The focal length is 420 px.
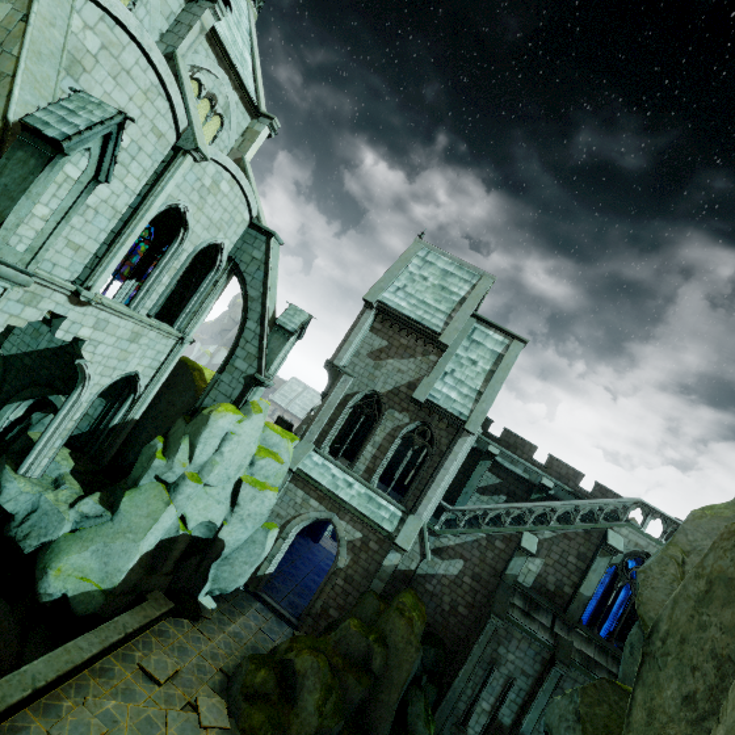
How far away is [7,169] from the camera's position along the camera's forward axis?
23.3 ft

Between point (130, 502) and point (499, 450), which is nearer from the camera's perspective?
point (130, 502)

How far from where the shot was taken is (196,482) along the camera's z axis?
53.8 feet

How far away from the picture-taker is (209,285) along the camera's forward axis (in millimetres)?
19566

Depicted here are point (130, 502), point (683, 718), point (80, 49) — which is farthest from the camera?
point (130, 502)

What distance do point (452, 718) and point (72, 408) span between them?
21.0 meters

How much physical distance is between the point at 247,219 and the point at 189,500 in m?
12.6

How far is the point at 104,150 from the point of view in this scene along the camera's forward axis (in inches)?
300

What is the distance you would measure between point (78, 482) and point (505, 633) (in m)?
19.9

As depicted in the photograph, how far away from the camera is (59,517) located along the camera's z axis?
15.5 metres

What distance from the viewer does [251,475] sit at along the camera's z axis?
1857 cm

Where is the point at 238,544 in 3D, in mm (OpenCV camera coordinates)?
(-5642, 7673, 18563)

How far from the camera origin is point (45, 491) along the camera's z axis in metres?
16.0

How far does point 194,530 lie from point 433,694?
12.8 meters

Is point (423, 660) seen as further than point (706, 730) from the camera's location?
Yes

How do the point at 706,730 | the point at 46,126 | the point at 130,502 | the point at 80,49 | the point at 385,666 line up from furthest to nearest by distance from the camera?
the point at 385,666 > the point at 130,502 > the point at 80,49 > the point at 46,126 > the point at 706,730

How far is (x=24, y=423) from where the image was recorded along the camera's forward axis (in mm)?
19694

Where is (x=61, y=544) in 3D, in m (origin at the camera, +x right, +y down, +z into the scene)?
(-10.97, 6.29, 15.22)

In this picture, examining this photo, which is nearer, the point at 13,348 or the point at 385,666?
the point at 385,666

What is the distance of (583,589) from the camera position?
20005 millimetres

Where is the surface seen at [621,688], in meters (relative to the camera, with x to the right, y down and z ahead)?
(4.32, 5.45, 7.31)

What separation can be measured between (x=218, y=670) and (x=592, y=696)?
13521mm

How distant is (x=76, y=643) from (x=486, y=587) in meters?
16.9
